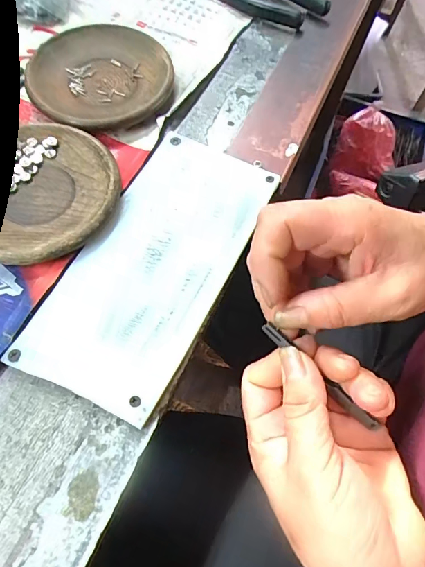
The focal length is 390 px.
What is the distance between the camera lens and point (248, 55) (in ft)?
1.157

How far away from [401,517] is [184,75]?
0.345 meters

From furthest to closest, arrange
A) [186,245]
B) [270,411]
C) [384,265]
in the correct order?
[186,245], [270,411], [384,265]

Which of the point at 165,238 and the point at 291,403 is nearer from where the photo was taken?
the point at 291,403

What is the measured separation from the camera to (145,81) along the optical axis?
32.4cm

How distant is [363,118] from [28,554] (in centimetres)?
114.1

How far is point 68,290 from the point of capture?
0.804 ft

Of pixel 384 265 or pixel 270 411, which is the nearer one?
pixel 384 265

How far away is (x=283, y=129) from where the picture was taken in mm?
317

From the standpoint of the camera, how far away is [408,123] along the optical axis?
111.5 centimetres

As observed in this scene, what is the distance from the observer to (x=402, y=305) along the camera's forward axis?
188 millimetres

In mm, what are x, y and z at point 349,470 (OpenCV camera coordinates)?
(62, 84, 175)

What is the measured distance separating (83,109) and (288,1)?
232 mm

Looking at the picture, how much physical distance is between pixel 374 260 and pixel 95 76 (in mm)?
276

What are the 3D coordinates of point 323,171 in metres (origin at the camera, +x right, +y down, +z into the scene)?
(0.324, -0.326, 1.142)

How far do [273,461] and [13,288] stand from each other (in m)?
0.187

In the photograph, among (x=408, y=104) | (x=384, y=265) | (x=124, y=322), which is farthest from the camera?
(x=408, y=104)

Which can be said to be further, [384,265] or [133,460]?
[133,460]

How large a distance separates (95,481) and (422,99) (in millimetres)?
1422

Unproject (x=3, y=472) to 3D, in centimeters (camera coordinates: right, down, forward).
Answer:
(-11.2, 10.1, 21.0)

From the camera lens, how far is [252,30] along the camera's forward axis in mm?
367

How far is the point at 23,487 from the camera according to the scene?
0.683ft

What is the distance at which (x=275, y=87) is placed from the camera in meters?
0.333
